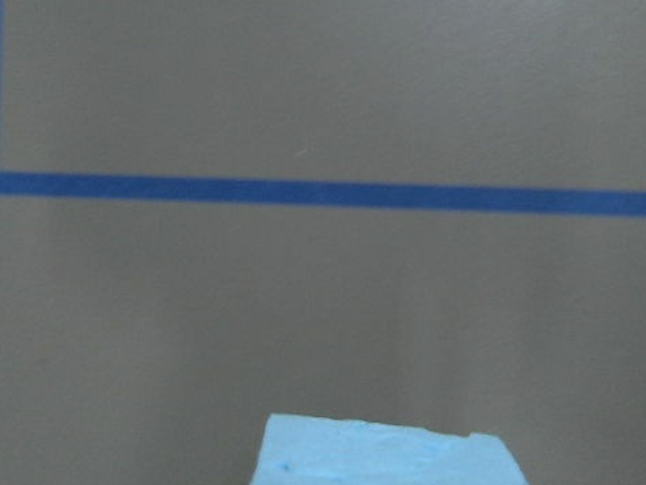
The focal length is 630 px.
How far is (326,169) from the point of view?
24.0 cm

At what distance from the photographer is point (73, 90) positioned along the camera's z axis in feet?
0.799

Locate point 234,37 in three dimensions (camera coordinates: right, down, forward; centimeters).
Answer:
(-3.4, -7.9, 23.8)

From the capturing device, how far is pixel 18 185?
0.248 m

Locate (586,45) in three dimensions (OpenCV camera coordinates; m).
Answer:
(0.099, -0.074, 0.231)

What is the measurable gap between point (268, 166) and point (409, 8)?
0.081 m

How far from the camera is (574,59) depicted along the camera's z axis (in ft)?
0.758

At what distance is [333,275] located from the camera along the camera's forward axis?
0.788 feet

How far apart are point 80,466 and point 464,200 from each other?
0.595ft

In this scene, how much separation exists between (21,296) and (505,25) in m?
0.215

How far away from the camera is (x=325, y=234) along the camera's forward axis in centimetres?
23.9

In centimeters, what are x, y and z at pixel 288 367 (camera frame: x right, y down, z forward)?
(-1.3, 4.8, 24.3)

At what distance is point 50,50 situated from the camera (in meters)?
0.243

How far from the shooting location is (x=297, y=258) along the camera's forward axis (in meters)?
0.240

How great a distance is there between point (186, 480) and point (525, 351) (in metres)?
0.139

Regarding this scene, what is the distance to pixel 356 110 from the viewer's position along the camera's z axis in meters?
0.237

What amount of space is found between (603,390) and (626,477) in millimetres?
33

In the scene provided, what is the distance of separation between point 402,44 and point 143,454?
0.613ft
